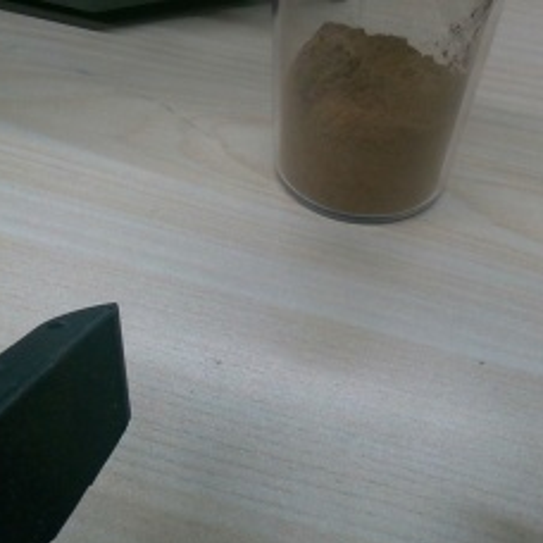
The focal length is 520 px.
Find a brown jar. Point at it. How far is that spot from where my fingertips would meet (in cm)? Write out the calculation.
Where the fingertips would meet: at (366, 315), depth: about 11.2 cm
Brown jar: at (370, 113), depth: about 14.2 cm
Forward = object depth - fingertip depth = 14.2 - 11.2 = 3.0 cm
Right of the fingertips: about 0.3 cm
Down from the fingertips: about -5.4 cm
Straight-line distance = sqrt(forward^2 + right^2 + down^2) = sqrt(3.0^2 + 0.3^2 + (-5.4)^2) = 6.2 cm
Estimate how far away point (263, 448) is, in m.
0.117
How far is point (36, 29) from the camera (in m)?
0.230
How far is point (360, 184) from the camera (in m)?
0.157
